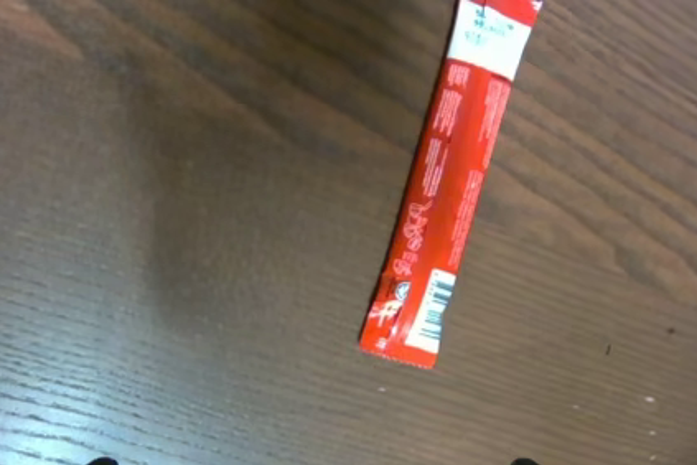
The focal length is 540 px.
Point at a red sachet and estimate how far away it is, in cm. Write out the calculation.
Pixel: (447, 183)
Endpoints: (412, 164), (481, 184)
Size in pixels = √((481 - 412)² + (184 - 164)²) = 72 px
True size ≈ 3.0 cm
Depth = focal length × true size / size in pixels = 540 × 3.0 / 72 = 22.5 cm
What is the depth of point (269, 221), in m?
0.21
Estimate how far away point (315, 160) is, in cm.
21.0
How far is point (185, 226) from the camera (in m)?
0.20
